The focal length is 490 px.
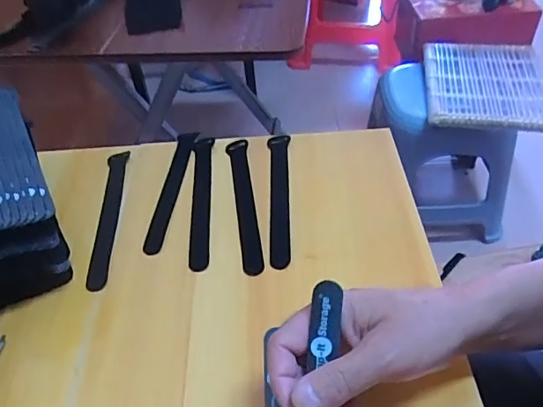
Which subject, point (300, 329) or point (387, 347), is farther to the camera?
point (300, 329)

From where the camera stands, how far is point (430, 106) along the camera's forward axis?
920 mm

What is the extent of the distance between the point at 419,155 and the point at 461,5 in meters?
0.446

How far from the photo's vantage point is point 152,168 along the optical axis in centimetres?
57.5

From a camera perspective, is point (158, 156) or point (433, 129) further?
point (433, 129)

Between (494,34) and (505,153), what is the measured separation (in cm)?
33.5

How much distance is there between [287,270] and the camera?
17.29 inches

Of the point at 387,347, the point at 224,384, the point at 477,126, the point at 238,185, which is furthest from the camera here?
the point at 477,126

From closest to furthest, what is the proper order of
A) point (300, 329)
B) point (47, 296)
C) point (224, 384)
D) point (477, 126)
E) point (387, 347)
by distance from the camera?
point (387, 347) → point (300, 329) → point (224, 384) → point (47, 296) → point (477, 126)

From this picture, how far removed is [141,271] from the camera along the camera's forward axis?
1.448 feet

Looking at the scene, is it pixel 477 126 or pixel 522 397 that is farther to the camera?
pixel 477 126

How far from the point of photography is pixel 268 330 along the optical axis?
38.8 centimetres

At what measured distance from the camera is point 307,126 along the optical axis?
1789mm

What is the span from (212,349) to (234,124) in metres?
1.206

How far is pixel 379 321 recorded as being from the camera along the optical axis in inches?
11.46

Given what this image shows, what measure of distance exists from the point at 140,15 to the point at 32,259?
2.418 ft

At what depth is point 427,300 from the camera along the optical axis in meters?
0.299

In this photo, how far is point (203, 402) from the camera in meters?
0.341

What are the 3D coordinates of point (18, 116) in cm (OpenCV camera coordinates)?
(-23.8, -8.1, 47.4)

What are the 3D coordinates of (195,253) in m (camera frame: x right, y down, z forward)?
(-0.071, 0.047, 0.461)

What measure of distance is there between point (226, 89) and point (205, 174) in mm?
1067

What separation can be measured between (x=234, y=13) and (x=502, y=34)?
666 millimetres

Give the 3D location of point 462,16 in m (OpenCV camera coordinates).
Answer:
(0.434, -0.424, 1.134)
